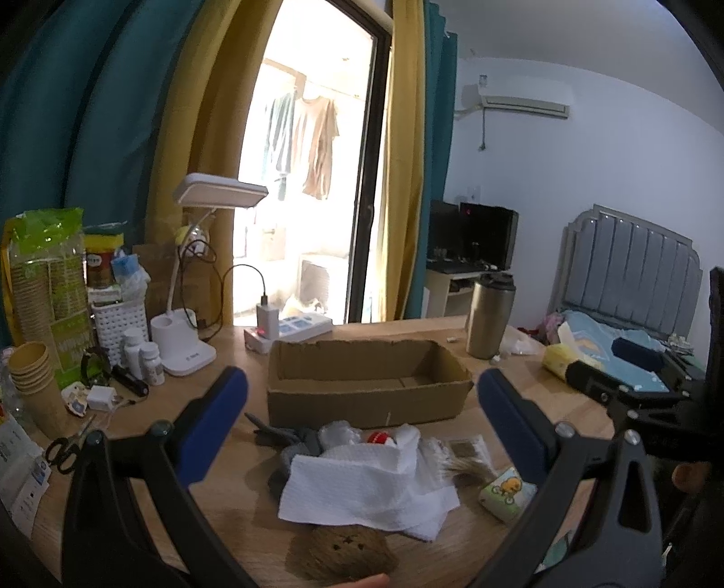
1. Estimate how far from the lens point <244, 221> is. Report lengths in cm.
Somewhere near 177.4cm.
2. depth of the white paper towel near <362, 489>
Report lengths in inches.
8.0in or so.
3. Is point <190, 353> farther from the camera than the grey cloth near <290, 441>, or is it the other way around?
The farther one is point <190, 353>.
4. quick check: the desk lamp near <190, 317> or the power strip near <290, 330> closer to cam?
The desk lamp, by the look of it.
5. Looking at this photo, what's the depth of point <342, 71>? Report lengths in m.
Estimated at 1.549m.
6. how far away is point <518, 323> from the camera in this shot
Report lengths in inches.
81.8in from the camera.
